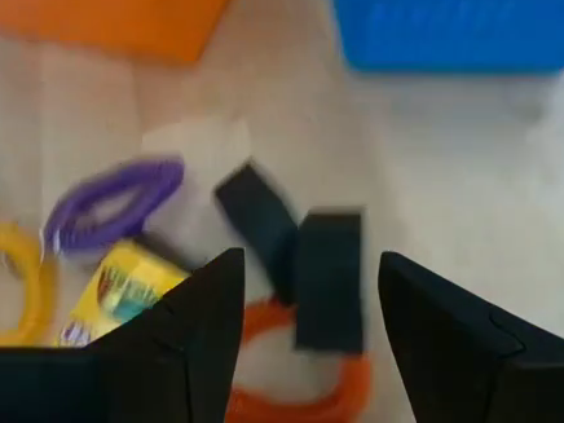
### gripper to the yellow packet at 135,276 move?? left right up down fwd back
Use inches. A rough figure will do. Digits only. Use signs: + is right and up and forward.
[-2, -1, 1]

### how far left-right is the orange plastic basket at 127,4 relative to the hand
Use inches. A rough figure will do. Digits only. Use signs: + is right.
-3

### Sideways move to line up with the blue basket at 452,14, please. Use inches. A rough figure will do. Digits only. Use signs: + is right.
2

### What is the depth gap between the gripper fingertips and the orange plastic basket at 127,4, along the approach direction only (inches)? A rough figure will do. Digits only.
3

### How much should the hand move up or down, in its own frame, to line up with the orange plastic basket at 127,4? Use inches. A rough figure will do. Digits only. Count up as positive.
3

